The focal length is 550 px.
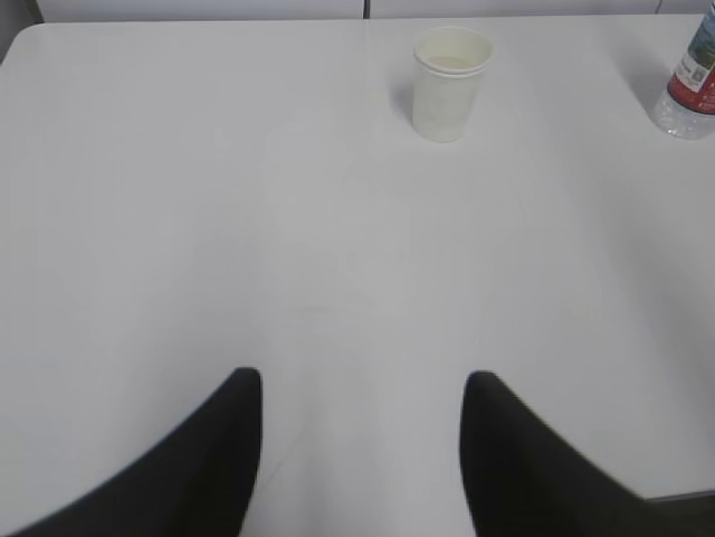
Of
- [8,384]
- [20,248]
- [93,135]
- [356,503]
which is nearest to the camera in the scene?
[356,503]

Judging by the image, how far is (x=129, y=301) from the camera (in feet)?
1.344

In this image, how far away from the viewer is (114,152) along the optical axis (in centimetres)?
50.9

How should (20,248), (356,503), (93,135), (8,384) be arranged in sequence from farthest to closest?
(93,135) → (20,248) → (8,384) → (356,503)

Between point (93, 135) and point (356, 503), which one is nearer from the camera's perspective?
point (356, 503)

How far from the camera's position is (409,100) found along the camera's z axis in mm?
579

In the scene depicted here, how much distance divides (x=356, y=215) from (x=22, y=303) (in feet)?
0.860

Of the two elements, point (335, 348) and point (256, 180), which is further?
point (256, 180)

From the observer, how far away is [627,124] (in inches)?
22.19

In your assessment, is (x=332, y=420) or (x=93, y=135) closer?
(x=332, y=420)

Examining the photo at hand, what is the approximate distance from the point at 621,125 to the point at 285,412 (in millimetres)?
440

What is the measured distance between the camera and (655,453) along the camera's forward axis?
353mm

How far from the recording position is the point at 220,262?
0.436 meters

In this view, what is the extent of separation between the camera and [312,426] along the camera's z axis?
356 mm

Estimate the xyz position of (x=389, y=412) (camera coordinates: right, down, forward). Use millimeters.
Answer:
(21, 107, 364)

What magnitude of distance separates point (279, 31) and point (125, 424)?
0.476 metres

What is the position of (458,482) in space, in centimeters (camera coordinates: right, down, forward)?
(6.2, 14.2, 33.8)

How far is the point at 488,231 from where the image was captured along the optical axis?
0.467 meters

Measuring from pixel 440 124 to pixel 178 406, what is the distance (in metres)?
0.331

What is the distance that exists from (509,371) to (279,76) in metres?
0.392

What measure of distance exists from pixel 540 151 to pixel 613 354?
21.8 centimetres

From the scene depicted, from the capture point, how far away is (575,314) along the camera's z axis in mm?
417

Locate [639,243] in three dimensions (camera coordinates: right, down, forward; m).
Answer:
(0.236, -0.006, 0.464)
